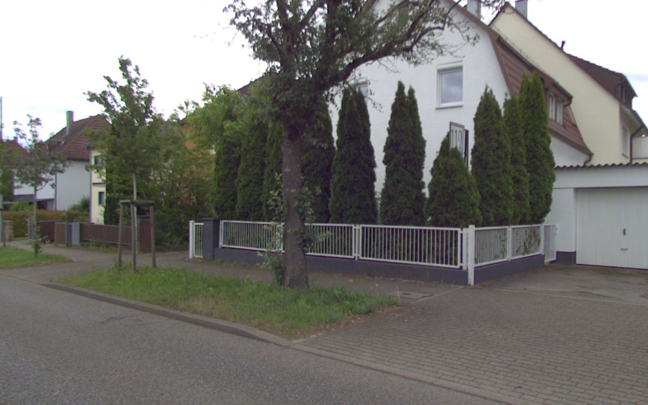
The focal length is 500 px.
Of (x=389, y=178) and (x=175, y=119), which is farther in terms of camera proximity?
(x=175, y=119)

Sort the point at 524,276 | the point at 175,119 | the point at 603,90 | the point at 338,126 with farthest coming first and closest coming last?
the point at 603,90 > the point at 175,119 > the point at 338,126 > the point at 524,276

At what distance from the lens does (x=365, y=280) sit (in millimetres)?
10254

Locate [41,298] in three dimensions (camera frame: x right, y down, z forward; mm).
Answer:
(-5579, 1844, 10183)

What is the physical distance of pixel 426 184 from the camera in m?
10.8

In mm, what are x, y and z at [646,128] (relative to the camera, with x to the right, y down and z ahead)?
(17085, -3799, 25605)

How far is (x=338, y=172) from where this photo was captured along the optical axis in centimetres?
1158

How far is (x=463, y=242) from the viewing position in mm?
9382

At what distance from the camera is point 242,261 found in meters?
13.9

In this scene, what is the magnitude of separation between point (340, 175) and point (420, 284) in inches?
129

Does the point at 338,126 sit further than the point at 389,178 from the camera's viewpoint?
Yes

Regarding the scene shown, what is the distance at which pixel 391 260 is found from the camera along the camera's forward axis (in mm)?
10564

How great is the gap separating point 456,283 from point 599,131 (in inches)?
683

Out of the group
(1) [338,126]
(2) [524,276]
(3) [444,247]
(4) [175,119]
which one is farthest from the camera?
(4) [175,119]

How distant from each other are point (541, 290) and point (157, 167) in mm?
9023

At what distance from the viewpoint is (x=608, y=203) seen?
42.7 ft

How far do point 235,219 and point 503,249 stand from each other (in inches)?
299

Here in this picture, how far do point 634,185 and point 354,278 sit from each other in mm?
7750

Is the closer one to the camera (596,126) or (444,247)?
(444,247)

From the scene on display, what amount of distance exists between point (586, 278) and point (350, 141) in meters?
6.05

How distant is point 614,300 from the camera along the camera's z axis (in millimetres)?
7575

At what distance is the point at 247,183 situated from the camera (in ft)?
45.5

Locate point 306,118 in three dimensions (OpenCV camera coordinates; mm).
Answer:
(-283, -1338, 8217)
